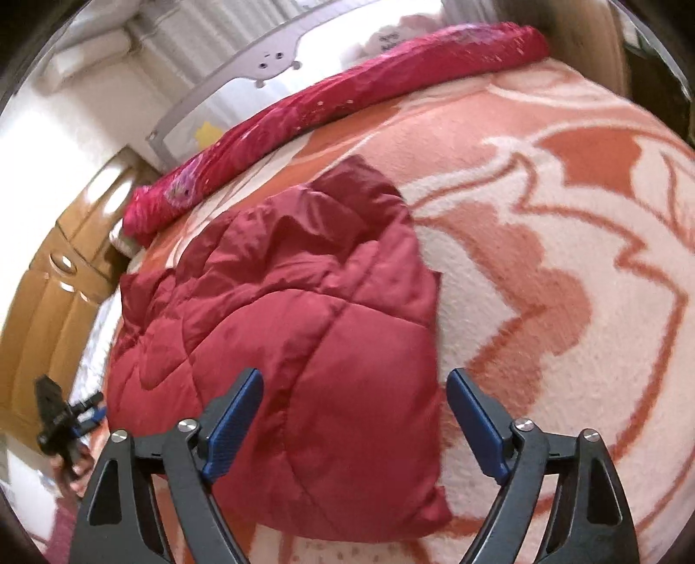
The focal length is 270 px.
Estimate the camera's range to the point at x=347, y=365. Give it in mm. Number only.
142

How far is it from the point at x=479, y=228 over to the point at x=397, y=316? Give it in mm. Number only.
147

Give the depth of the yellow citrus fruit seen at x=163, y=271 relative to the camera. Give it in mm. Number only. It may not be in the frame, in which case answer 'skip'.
skip

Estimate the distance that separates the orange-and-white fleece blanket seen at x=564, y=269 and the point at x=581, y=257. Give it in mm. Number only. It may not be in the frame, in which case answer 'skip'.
23

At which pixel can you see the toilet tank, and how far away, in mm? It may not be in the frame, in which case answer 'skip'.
skip

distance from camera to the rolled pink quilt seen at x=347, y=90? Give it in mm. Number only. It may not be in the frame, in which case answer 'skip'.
567

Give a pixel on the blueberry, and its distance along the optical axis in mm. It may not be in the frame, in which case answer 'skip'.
skip

